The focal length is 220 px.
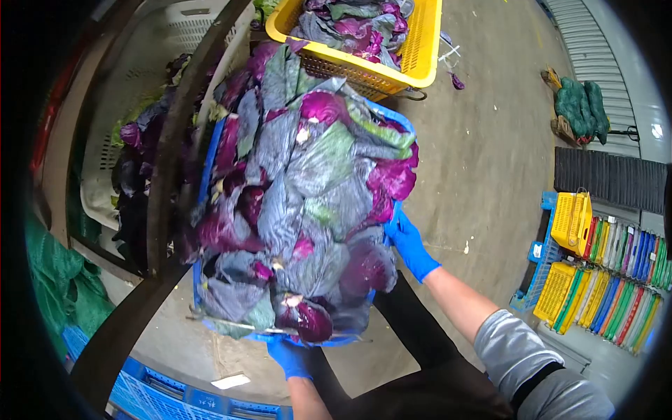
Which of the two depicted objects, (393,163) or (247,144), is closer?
(247,144)

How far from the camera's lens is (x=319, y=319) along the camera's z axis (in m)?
0.427

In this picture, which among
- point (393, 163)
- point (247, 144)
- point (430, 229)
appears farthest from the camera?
point (430, 229)

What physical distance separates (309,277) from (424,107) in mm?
809

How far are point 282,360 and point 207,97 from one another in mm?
595

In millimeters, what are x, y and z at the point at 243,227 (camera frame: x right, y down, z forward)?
(-182, 25, 321)

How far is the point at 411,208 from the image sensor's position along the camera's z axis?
0.873 m

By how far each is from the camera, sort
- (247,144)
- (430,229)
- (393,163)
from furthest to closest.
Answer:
(430,229) → (393,163) → (247,144)

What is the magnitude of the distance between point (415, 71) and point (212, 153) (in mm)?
570

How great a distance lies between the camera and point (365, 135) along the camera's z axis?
40.2 centimetres

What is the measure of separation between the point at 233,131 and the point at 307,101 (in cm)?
15.1

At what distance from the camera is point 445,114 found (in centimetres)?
86.4

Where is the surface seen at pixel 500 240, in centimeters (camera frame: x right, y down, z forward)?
(100.5, 19.2, 123.1)

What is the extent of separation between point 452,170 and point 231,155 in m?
0.920

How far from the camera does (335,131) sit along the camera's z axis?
0.384 metres

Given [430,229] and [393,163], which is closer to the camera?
[393,163]

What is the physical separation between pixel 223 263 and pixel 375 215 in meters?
0.336

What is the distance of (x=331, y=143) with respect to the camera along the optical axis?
0.391 m

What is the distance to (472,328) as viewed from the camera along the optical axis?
0.271 meters

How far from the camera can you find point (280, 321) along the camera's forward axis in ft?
1.379

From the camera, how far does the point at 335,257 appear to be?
1.264 ft

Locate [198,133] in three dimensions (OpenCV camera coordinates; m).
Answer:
(-0.299, -0.152, 0.315)
